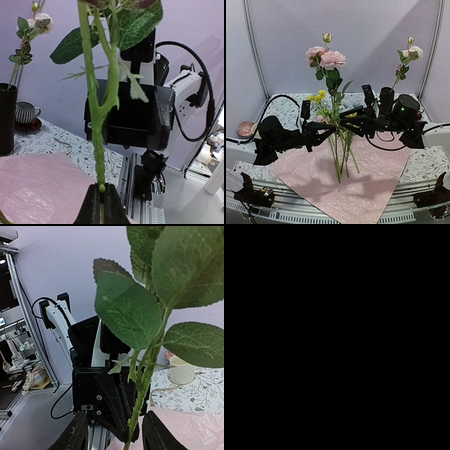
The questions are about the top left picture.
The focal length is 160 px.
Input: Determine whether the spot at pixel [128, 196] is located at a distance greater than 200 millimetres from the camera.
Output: Yes.
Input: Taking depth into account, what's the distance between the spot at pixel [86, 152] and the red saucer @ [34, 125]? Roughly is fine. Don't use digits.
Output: Two hundred fifty-three millimetres.
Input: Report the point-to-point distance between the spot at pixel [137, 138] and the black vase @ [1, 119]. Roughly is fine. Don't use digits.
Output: Three hundred eighty-seven millimetres.
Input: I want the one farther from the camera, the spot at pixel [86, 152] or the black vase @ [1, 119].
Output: The spot at pixel [86, 152].
